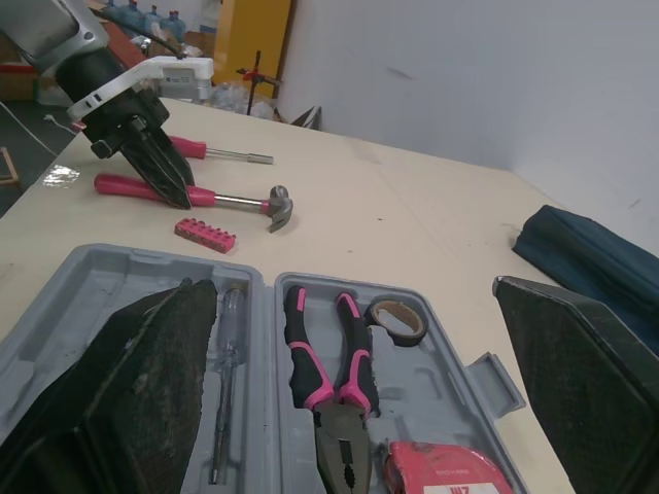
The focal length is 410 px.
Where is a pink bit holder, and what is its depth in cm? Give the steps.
Position in the image: (196, 231)
Edges: (178, 223), (232, 245)
Span in the image = sqrt((232 - 178)^2 + (245 - 223)^2) = 58 px
True span ≈ 4.8 cm
Depth = focal length * true span / span in the image = 410 * 4.8 / 58 = 33.9 cm
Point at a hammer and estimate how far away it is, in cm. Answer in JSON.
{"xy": [278, 206], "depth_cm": 38.9}
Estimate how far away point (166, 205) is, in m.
0.365
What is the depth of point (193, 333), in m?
0.084
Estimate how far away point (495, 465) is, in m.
0.205
